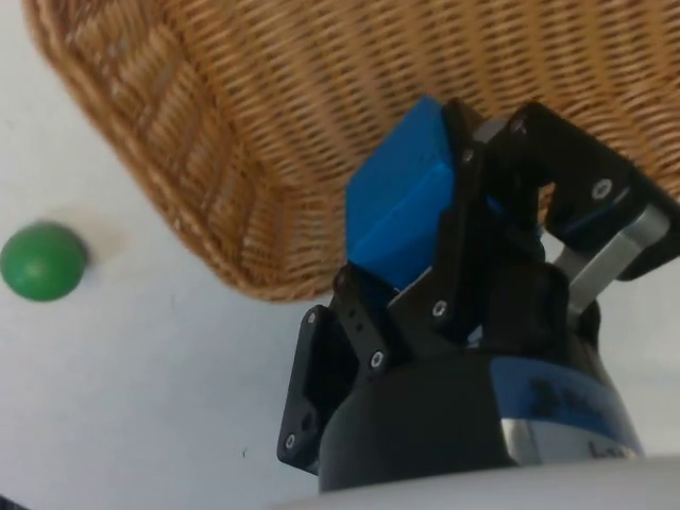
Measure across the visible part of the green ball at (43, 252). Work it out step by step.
Physical size ~ 4.4 cm
Edges: (43, 223), (43, 301)
Size in pixels = 301 - 223 = 78 px
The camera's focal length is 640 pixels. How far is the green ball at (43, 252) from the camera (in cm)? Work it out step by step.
Depth = focal length * physical size / size in pixels = 640 * 4.4 / 78 = 36.1 cm
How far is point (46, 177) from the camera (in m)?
0.361
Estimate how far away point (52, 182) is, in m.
0.363
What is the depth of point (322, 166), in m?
0.334
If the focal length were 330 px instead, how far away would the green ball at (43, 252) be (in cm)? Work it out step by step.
Depth = focal length * physical size / size in pixels = 330 * 4.4 / 78 = 18.6 cm
